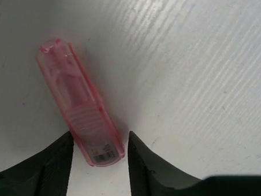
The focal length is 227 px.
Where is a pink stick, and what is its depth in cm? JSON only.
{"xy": [79, 107], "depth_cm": 12.1}
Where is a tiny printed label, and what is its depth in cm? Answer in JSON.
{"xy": [104, 151], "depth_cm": 13.3}
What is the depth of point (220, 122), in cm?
15.5
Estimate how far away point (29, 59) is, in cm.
12.3
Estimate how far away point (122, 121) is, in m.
0.148
